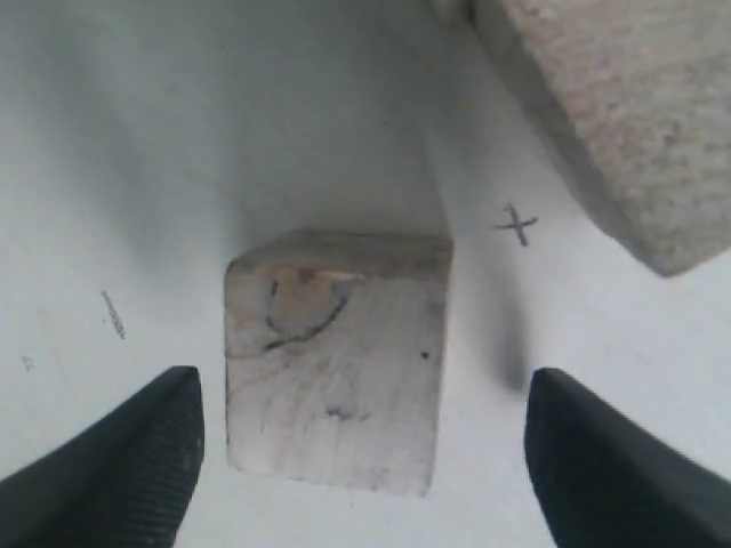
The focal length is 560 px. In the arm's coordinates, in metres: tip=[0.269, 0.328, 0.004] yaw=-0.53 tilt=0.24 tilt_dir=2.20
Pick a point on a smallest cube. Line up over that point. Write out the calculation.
Smallest cube: at (335, 367)
Going straight down, the gripper lands at: (361, 401)
Gap right in the picture ≈ -0.001 m
Gap up in the picture ≈ 0.017 m
Picture right, in the arm's axes = (cos(yaw), sin(yaw)) = (cos(-0.53), sin(-0.53)) = (0.863, -0.506)
Picture up, in the arm's axes = (-sin(yaw), cos(yaw)) = (0.506, 0.863)
Move = gap right · picture right + gap up · picture up = -0.001 · (0.863, -0.506) + 0.017 · (0.506, 0.863) = (0.008, 0.015) m
Goal = tip + move = (0.269, 0.328) + (0.008, 0.015) = (0.277, 0.343) m
Distance to move = √(0.008² + 0.015²) = 0.017 m
Lined up before the move (within 0.02 m)? 0.017 < 0.02, so yes
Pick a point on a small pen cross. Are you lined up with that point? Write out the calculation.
Small pen cross: at (517, 225)
Going straight down, the gripper lands at: (361, 401)
Gap right in the picture ≈ 0.030 m
Gap up in the picture ≈ 0.035 m
Picture right, in the arm's axes = (cos(yaw), sin(yaw)) = (cos(-0.53), sin(-0.53)) = (0.863, -0.506)
Picture up, in the arm's axes = (-sin(yaw), cos(yaw)) = (0.506, 0.863)
Move = gap right · picture right + gap up · picture up = 0.030 · (0.863, -0.506) + 0.035 · (0.506, 0.863) = (0.044, 0.015) m
Goal = tip + move = (0.269, 0.328) + (0.044, 0.015) = (0.313, 0.343) m
Distance to move = √(0.044² + 0.015²) = 0.046 m
Lined up (within 0.02 m)? 0.046 ≥ 0.02, so no
